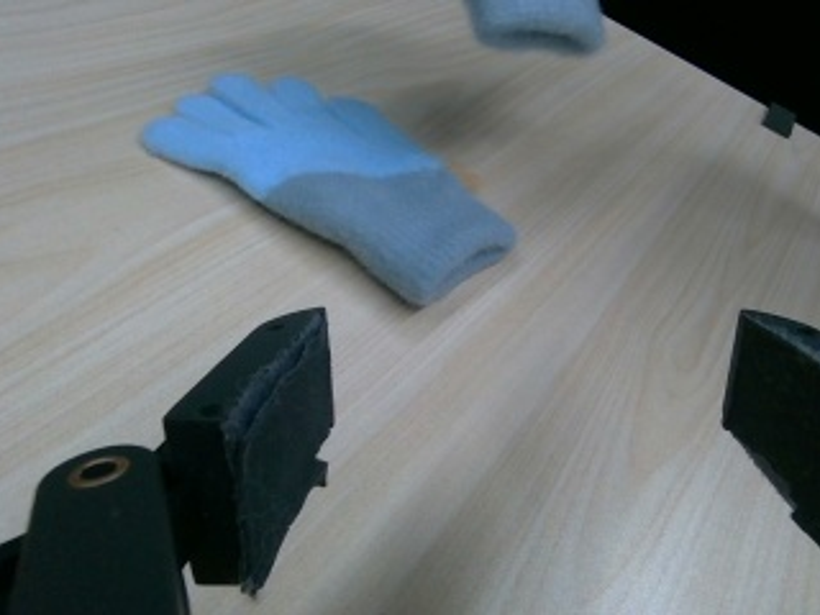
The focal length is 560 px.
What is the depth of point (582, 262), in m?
0.226
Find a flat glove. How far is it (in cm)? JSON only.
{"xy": [334, 180], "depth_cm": 19.3}
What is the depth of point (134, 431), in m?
0.135
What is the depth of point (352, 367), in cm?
16.4
